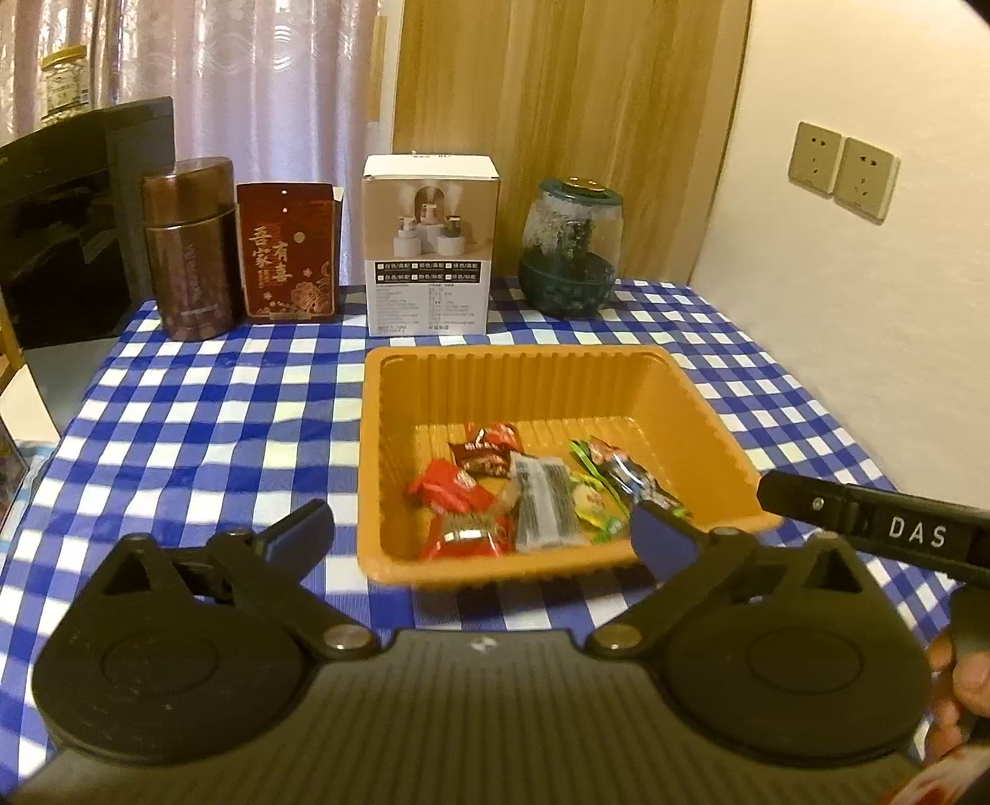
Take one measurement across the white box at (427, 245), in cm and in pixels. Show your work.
Actual span ≈ 13.4 cm
Edges: (363, 245), (492, 245)
Span in pixels = 492 − 363 = 129 px
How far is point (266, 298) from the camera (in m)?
0.479
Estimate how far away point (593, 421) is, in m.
0.428
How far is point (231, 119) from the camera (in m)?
1.055
